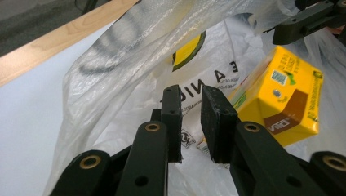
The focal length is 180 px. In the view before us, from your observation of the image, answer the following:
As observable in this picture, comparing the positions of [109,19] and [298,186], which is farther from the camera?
[109,19]

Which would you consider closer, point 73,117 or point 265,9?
point 265,9

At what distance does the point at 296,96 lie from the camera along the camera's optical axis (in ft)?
0.364

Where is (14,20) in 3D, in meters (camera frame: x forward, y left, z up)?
(1.106, 0.996, 0.485)

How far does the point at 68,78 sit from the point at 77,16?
4.280 feet

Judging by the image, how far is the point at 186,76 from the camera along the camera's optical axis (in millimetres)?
203

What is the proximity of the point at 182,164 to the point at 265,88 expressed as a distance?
11.1 centimetres

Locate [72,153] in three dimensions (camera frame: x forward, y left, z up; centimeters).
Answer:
(16.7, 9.6, -5.3)

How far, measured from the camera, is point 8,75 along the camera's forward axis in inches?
8.39

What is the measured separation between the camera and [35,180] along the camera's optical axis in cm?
15.0

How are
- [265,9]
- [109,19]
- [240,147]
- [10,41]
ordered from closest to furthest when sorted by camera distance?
[240,147], [265,9], [109,19], [10,41]

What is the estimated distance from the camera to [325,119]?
251 mm

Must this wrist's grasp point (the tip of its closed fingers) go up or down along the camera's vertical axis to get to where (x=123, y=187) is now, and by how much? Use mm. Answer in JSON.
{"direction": "down", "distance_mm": 22}

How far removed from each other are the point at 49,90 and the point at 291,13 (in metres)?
0.254

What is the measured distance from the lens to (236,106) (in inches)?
4.74

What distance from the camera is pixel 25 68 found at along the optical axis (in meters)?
0.222

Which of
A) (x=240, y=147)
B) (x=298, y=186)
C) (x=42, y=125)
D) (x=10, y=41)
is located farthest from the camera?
(x=10, y=41)

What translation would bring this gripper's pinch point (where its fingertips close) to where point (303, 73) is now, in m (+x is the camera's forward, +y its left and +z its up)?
(0.013, -0.082, 0.019)

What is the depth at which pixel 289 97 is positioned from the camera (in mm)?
109

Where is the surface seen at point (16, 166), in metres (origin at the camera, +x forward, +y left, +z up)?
(0.153, 0.136, -0.059)

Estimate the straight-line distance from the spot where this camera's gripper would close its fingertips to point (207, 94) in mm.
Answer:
17

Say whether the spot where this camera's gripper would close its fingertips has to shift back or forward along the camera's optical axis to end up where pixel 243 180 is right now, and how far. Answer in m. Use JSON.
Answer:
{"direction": "back", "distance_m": 0.043}

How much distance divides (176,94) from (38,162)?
0.149 metres

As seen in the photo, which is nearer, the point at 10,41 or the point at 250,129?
the point at 250,129

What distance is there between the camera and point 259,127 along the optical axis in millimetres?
72

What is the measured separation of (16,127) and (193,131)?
0.176 meters

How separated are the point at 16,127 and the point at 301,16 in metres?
0.269
